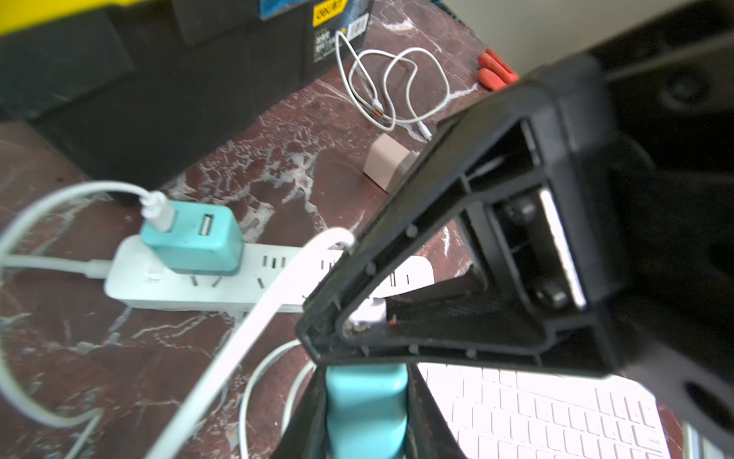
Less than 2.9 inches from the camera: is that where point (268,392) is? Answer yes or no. No.
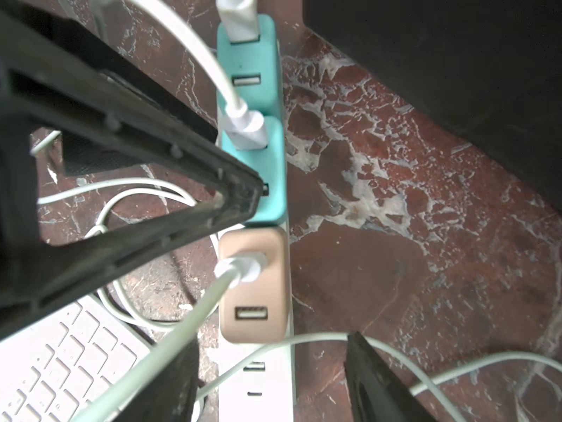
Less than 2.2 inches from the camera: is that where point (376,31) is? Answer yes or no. No.
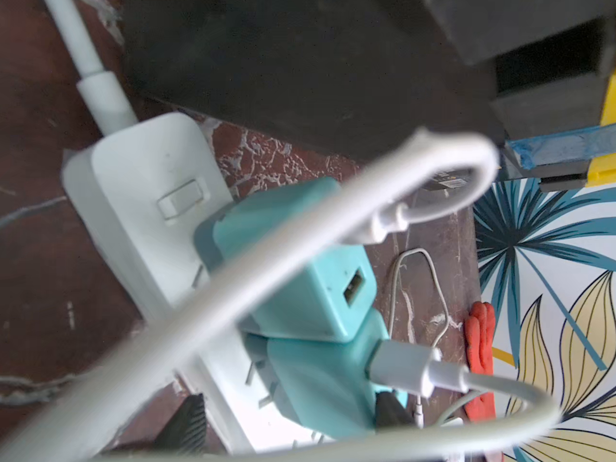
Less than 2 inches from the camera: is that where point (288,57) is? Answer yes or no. No.
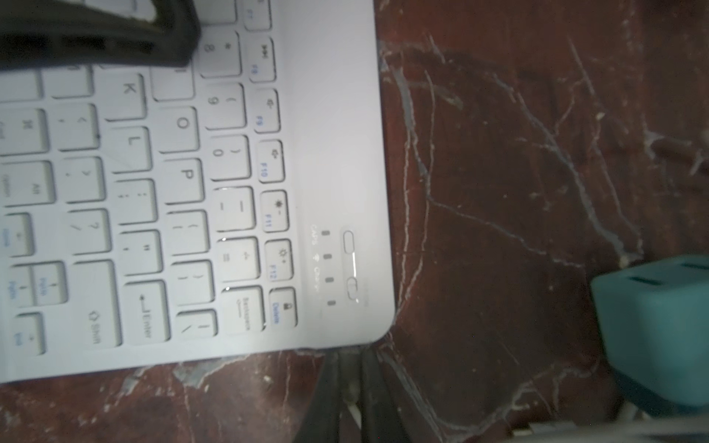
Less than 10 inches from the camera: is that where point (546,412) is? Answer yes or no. Yes.
